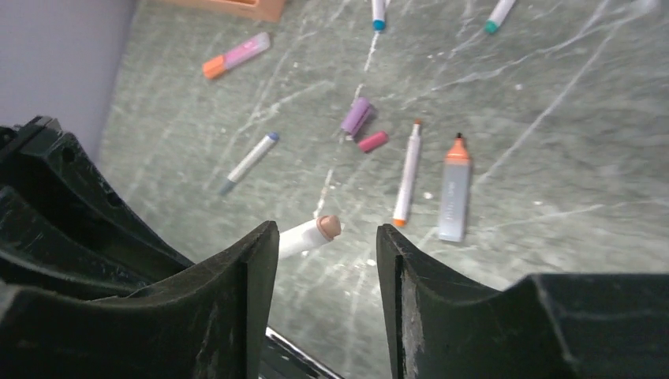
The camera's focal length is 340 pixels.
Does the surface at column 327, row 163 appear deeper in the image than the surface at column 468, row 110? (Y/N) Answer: Y.
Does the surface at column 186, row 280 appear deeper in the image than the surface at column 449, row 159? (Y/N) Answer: N.
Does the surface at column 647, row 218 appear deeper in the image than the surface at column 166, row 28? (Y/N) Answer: N.
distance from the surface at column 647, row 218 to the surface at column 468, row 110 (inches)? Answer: About 7 in.
